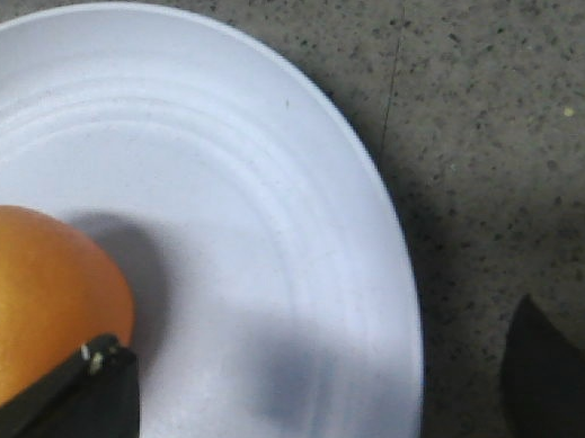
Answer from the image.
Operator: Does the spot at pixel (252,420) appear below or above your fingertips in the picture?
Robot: Below
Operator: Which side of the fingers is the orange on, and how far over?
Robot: Left 7.1 centimeters
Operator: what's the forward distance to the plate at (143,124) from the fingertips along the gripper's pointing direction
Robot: 10.1 centimeters
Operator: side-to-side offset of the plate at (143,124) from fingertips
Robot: Left 6.1 centimeters
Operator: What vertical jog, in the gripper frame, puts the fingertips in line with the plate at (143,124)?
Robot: Up 3.2 centimeters
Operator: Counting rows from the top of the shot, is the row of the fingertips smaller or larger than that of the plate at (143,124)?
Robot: Larger
